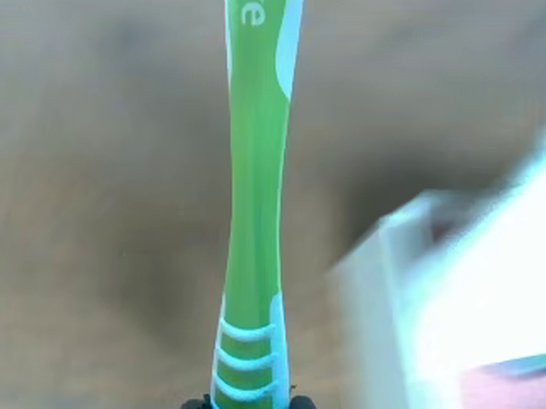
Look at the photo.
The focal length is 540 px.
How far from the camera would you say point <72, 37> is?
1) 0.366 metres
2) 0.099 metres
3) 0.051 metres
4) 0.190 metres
1
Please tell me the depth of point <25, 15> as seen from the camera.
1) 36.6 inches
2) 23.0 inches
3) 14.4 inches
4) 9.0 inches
3
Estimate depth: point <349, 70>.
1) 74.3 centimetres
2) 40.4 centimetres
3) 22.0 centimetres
2
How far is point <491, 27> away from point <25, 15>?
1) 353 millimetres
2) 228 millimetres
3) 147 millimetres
1
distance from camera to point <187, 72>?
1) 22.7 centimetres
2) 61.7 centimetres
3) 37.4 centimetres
3
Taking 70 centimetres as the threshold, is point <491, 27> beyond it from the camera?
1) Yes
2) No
2
